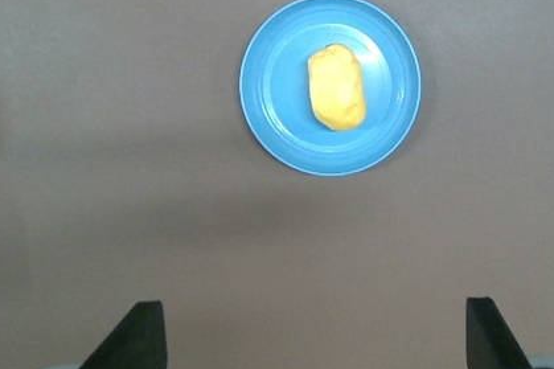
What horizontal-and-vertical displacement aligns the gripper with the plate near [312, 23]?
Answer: To center the plate on the tool axis, the gripper moves 0.026 m left and 0.120 m up.
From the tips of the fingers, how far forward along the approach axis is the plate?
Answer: In the pointing direction, the distance still to close between the jaws and the plate is 0.414 m.
